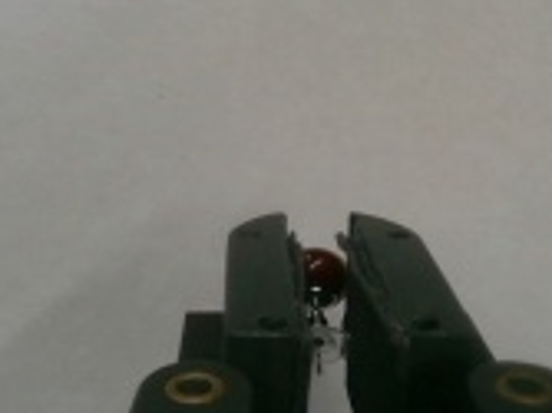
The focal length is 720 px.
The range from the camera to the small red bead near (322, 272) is 9.3 cm.
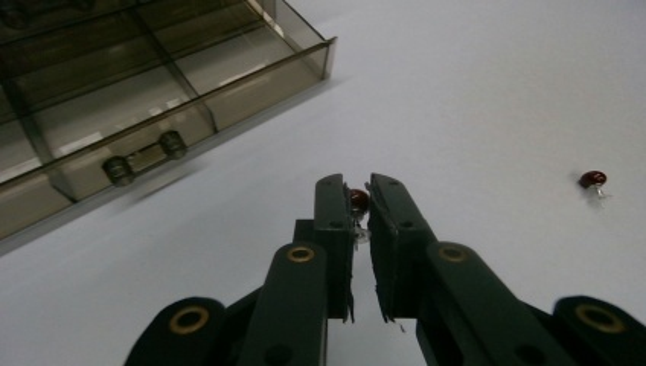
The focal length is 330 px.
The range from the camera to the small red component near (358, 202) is 9.4 cm.
